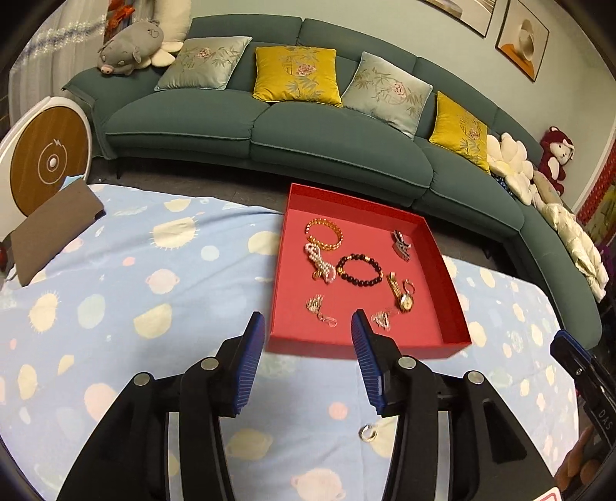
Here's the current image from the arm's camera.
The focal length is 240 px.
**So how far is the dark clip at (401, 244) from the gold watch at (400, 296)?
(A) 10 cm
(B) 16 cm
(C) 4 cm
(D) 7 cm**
A

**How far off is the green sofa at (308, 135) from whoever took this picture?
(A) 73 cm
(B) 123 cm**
A

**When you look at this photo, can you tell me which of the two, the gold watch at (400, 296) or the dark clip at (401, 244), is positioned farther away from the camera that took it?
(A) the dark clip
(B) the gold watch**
A

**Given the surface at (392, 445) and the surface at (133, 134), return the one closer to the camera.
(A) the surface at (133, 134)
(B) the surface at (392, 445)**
B

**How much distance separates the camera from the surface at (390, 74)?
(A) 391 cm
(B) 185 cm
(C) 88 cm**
C

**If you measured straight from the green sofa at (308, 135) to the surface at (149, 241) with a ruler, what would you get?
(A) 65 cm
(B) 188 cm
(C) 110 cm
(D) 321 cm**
A

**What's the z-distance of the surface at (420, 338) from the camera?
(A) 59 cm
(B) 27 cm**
B

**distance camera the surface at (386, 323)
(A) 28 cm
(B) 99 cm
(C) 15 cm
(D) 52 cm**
A

